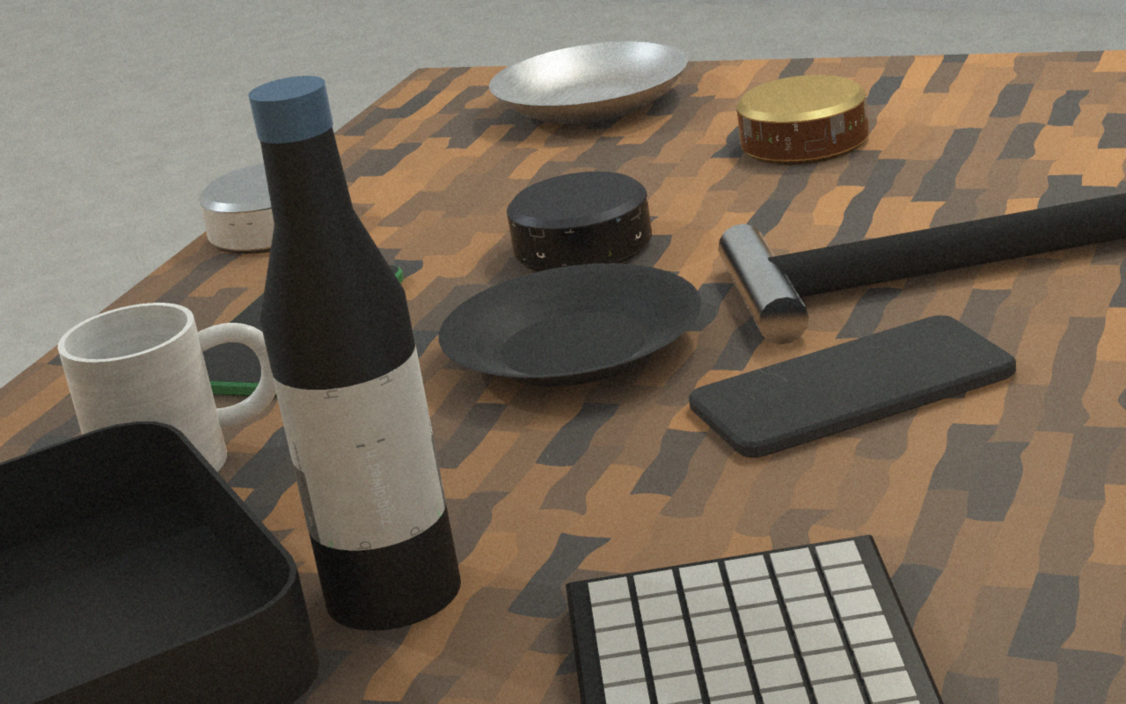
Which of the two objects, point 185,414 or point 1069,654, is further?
point 185,414

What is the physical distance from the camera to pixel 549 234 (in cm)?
112.7

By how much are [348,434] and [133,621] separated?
150 millimetres

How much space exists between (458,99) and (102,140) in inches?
126.54

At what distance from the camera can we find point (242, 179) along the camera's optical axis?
127.3 cm

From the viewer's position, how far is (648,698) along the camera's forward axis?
71.7cm

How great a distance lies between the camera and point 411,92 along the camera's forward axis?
4.980ft

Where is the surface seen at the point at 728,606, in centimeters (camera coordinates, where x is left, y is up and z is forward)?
(-6.6, -10.1, 76.5)

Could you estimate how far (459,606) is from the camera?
0.825 meters

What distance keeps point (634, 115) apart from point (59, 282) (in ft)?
8.325

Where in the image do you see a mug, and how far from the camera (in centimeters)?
(157, 373), 93.3 centimeters

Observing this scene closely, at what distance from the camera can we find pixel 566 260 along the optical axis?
1131 millimetres

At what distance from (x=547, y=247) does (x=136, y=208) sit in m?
3.054

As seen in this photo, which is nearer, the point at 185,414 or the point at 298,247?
the point at 298,247

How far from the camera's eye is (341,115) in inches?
174.32

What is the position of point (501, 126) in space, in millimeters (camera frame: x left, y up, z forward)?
(45, 165, 1410)

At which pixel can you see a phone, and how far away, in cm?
(849, 385), 94.2 cm

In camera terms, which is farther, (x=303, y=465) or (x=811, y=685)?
(x=303, y=465)

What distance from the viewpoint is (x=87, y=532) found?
92.8 centimetres
